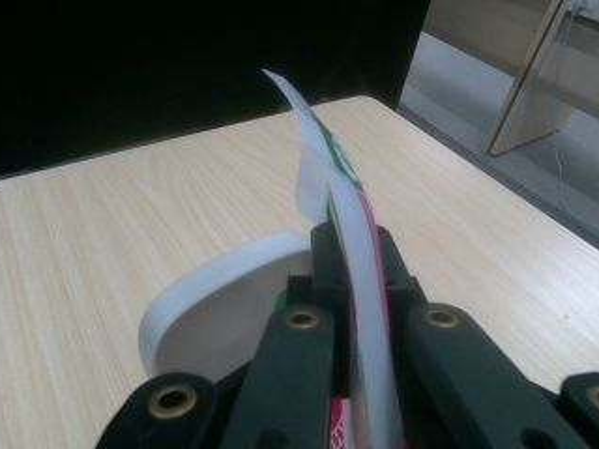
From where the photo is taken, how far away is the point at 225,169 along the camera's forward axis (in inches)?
17.92

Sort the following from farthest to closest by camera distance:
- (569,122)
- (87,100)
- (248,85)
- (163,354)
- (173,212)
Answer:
(569,122) > (248,85) > (87,100) > (173,212) > (163,354)

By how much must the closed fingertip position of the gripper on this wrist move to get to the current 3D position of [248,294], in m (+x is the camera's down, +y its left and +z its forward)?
(0.016, 0.028, 0.021)

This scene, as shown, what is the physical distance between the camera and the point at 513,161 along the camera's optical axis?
176.2 cm

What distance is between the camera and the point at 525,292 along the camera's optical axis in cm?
36.8

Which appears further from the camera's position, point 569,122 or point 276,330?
point 569,122

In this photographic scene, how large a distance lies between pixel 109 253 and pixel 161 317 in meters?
0.27

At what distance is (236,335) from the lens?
0.13m

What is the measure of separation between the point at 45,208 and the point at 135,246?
0.10 meters

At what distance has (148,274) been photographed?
34.6 cm

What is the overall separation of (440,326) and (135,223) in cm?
36.4

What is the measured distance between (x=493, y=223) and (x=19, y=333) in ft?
1.45

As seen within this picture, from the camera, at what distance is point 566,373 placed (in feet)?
1.02

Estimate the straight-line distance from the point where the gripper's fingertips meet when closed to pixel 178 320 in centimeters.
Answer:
5.1

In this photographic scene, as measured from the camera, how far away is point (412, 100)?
82.34 inches

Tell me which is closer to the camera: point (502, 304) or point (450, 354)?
point (450, 354)

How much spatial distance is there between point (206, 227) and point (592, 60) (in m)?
1.56

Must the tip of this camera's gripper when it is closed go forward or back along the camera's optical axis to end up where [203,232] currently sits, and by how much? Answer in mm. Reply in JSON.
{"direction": "forward", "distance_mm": 273}

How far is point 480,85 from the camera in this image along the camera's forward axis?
90.08 inches

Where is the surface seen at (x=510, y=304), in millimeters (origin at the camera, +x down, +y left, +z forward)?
(71, -187, 356)

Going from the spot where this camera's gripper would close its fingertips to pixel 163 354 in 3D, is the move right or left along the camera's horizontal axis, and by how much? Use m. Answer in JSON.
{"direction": "left", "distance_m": 0.052}

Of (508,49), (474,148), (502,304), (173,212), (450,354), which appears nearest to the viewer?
(450,354)

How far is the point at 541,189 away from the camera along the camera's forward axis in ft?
5.35

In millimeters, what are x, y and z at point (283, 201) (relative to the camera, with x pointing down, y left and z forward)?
(-24, 16, 426)

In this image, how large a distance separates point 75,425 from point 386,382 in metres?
0.26

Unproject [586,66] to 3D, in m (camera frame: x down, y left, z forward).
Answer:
(-0.547, -0.994, 1.375)

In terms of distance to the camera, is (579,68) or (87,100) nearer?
(87,100)
